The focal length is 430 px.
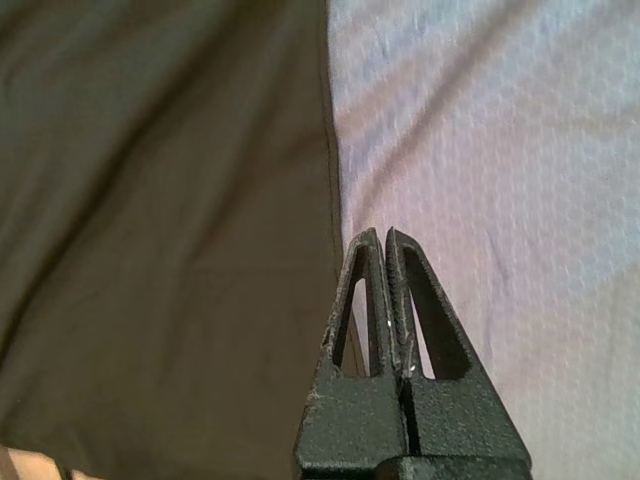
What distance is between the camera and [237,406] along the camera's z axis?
31.6cm

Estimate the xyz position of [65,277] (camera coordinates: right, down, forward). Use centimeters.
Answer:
(-17.9, 2.6, 31.2)

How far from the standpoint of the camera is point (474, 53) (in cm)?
21.3

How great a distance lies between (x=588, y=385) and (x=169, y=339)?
0.278 m

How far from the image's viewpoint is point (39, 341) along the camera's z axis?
0.337m

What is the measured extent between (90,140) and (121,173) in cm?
2.7

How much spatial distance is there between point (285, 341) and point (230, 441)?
100 mm

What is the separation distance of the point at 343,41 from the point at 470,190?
105 mm

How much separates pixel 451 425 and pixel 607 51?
0.209m

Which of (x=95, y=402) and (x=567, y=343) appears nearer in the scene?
(x=567, y=343)

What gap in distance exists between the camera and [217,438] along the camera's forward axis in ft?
1.080

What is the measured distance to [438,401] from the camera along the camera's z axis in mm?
76

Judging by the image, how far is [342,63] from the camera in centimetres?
22.9

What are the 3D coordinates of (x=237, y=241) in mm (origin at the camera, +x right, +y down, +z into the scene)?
(-52, 1, 275)

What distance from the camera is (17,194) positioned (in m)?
0.299

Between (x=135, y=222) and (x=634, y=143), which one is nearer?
(x=634, y=143)

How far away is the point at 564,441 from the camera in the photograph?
262 mm

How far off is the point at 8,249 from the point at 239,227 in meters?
0.173

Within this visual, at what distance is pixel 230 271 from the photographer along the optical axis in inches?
11.19

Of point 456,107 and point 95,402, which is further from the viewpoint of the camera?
point 95,402

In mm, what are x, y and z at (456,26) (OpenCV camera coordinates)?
(68, -107, 211)
